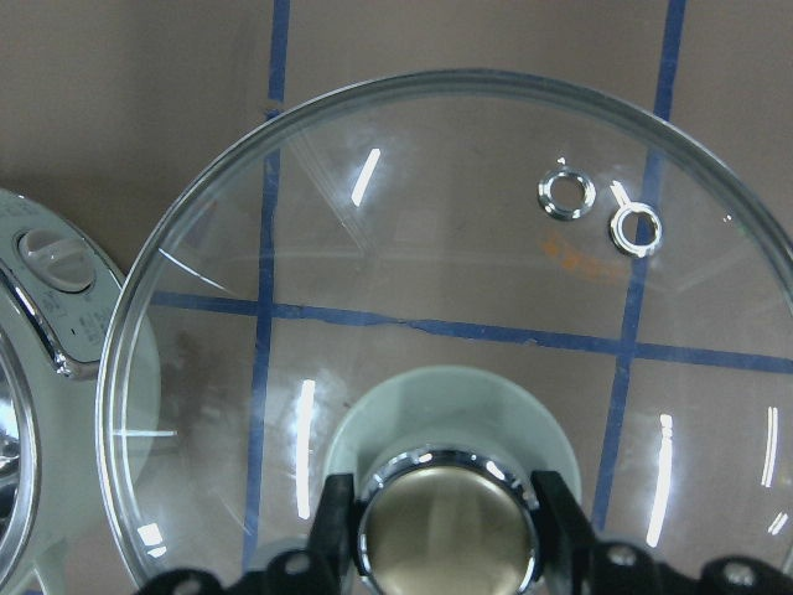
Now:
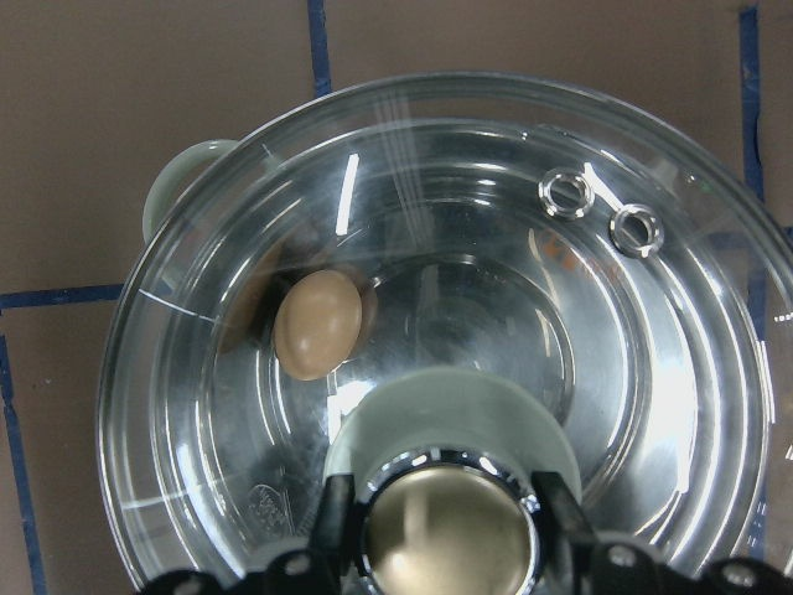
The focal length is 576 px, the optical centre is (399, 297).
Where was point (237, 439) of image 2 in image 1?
out of view
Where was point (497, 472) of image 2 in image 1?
moved
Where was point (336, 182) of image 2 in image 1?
out of view
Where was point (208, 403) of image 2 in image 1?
out of view
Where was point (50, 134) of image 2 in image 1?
out of view
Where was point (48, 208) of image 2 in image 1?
out of view
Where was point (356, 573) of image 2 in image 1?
moved
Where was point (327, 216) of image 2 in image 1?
out of view
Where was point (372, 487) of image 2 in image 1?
moved
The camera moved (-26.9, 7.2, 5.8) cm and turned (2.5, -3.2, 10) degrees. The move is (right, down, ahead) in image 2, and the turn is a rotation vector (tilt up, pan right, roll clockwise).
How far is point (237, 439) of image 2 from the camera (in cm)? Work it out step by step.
Match in image 1: out of view, so can't triangulate
Estimated depth ≈ 24.8 cm
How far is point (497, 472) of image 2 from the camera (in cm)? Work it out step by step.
Match in image 1: it moved, so can't triangulate
Estimated depth ≈ 13.5 cm
